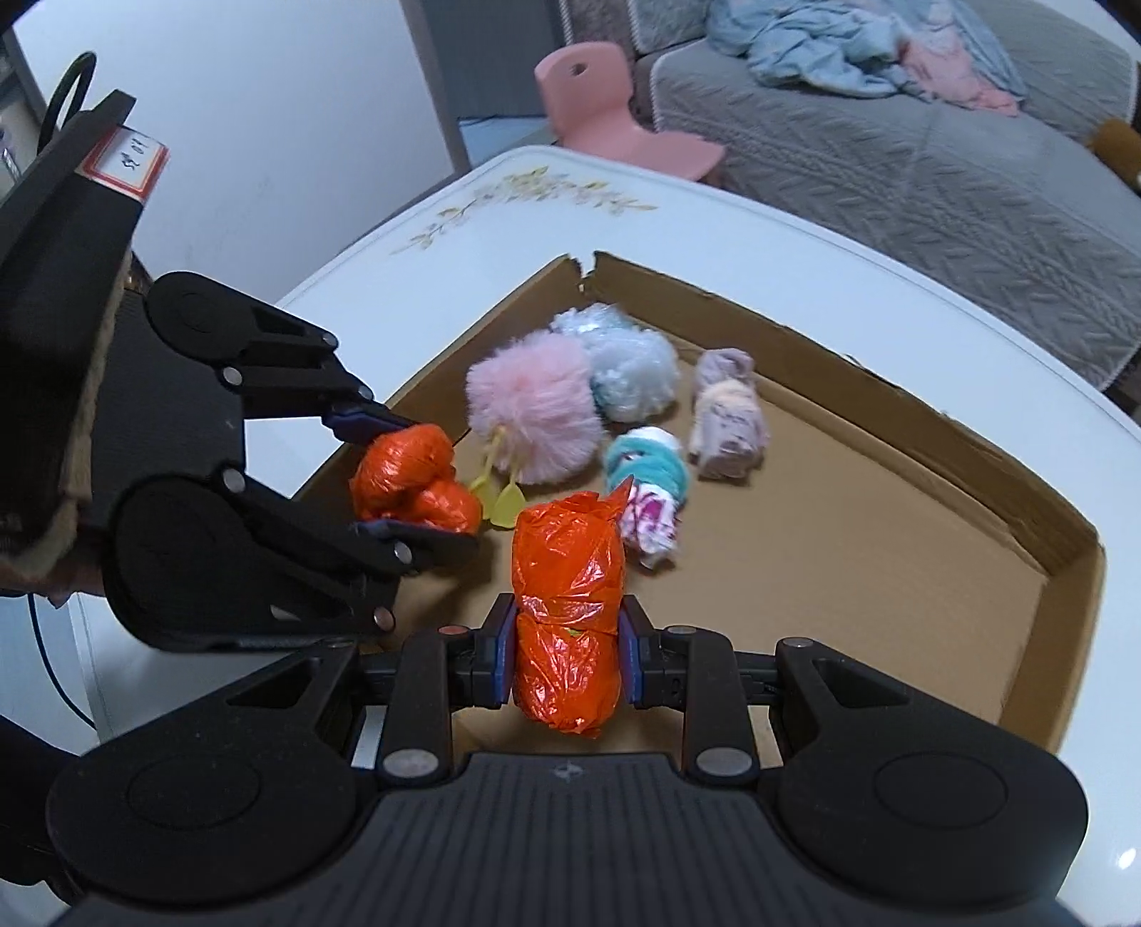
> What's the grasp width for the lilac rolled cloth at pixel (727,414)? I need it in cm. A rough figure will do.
3cm or so.
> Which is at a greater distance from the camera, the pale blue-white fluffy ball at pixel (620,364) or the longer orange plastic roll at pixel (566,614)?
Looks like the pale blue-white fluffy ball.
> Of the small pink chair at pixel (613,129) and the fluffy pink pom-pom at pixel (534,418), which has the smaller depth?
The fluffy pink pom-pom sits closer.
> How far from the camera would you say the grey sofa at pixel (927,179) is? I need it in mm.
672mm, roughly.
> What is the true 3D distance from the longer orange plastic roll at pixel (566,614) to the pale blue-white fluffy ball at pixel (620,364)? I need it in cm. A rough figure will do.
It comes to 14cm.
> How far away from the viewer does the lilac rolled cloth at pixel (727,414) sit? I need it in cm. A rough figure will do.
The depth is 22cm.
